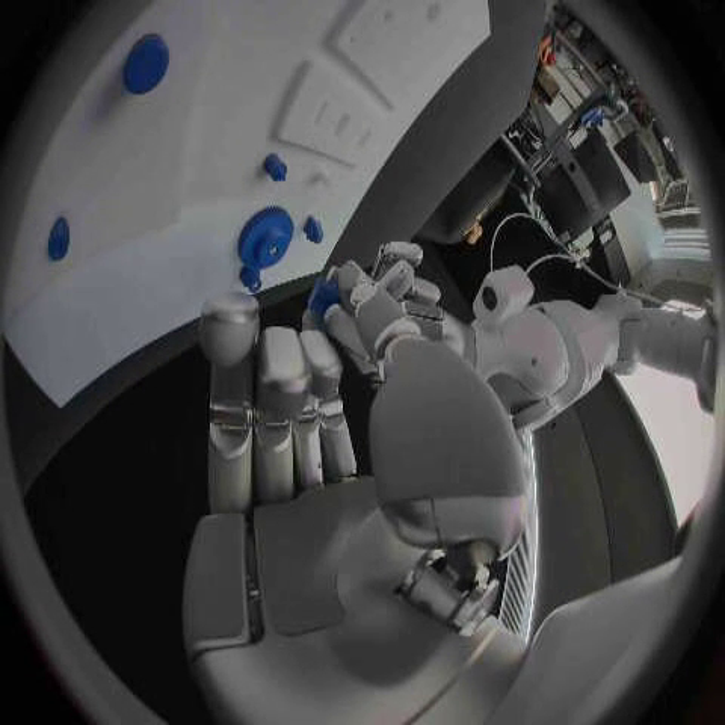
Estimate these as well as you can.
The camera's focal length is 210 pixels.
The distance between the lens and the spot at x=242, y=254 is 0.161 metres.
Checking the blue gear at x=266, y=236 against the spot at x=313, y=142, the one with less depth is the spot at x=313, y=142.
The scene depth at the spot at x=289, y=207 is 0.174 metres.
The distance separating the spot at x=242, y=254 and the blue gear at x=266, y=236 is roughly 0.027 metres.
